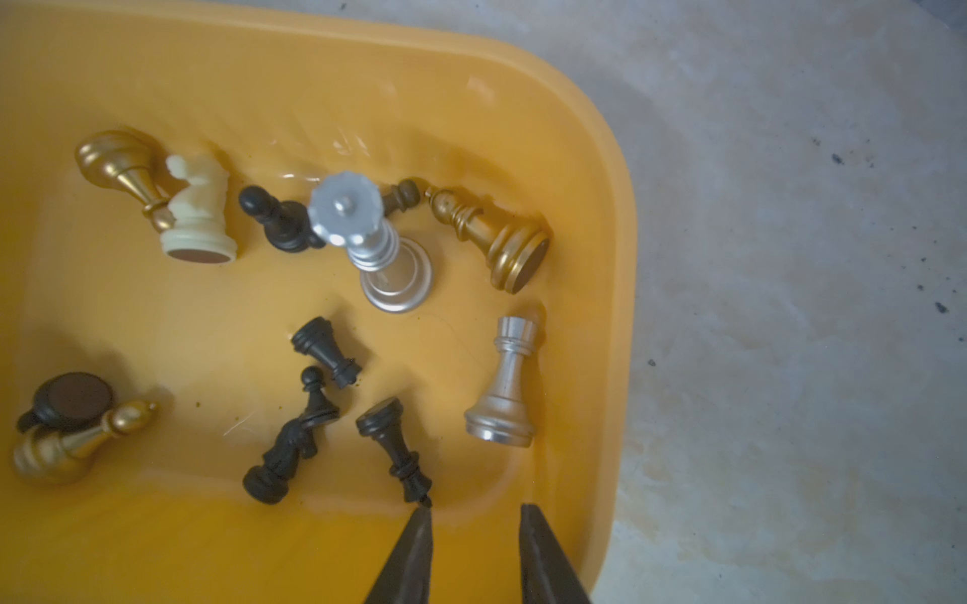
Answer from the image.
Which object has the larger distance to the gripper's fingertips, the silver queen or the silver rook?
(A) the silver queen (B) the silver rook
(A)
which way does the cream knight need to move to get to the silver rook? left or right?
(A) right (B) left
(A)
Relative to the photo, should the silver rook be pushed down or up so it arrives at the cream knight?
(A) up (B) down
(A)
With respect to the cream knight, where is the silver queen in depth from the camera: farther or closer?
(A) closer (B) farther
(A)
